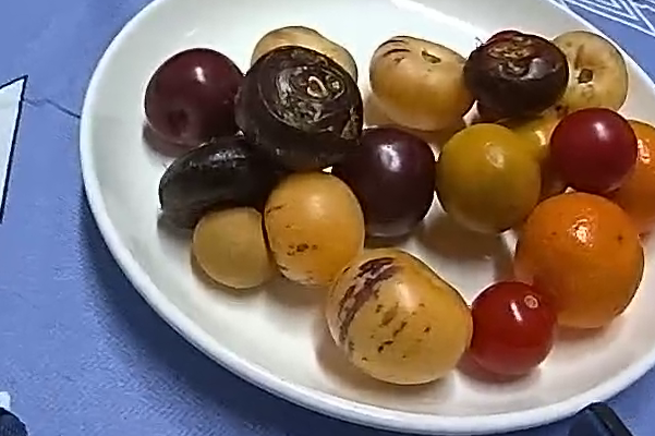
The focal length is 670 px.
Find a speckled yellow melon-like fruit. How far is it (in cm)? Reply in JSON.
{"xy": [399, 316], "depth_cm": 18.5}
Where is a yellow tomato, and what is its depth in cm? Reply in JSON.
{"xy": [487, 178], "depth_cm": 21.8}
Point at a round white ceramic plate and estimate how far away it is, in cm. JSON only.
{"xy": [186, 307], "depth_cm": 20.8}
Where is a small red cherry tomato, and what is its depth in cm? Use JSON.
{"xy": [511, 328], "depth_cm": 20.0}
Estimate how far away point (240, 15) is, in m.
0.312
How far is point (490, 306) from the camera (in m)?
0.203
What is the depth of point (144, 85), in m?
0.272
